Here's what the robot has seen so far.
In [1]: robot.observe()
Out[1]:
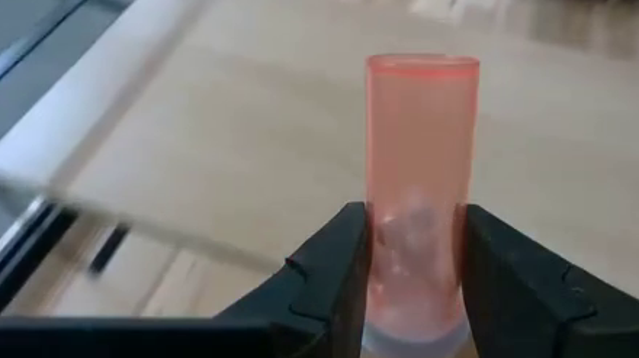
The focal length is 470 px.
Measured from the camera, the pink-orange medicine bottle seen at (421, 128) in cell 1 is 92 mm away.
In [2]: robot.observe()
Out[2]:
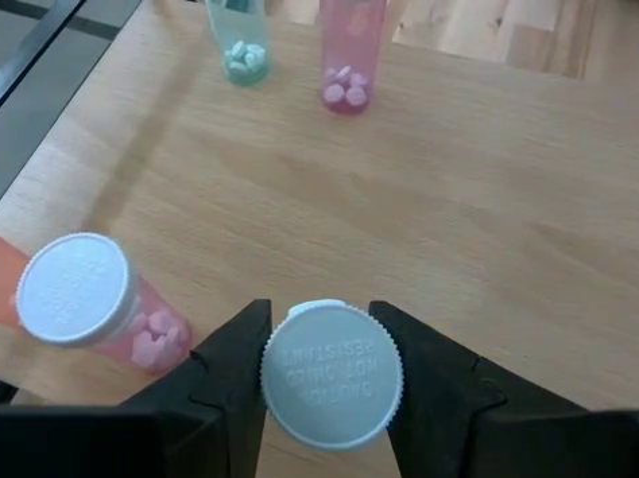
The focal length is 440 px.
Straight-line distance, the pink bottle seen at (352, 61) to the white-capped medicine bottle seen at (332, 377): 130 mm.
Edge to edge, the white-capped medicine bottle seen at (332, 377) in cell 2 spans 26 mm.
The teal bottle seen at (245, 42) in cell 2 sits 187 mm from the camera.
